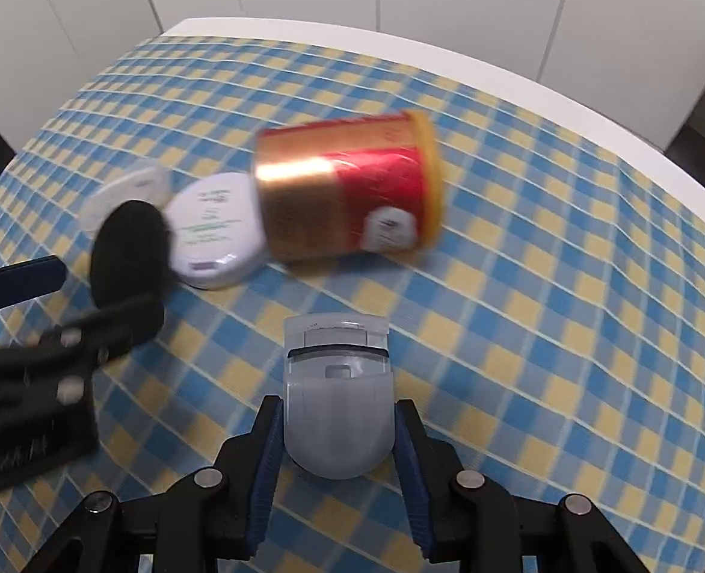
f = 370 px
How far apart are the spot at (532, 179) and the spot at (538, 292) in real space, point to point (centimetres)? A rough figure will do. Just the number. 7
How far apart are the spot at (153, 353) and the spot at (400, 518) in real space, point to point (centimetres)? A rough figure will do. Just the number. 12
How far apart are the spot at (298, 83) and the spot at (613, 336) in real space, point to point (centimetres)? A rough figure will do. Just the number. 23
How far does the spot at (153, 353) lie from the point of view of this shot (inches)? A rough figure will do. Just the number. 5
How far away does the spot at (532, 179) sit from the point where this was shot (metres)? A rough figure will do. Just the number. 0.17
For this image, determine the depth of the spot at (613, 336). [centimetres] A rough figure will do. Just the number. 14
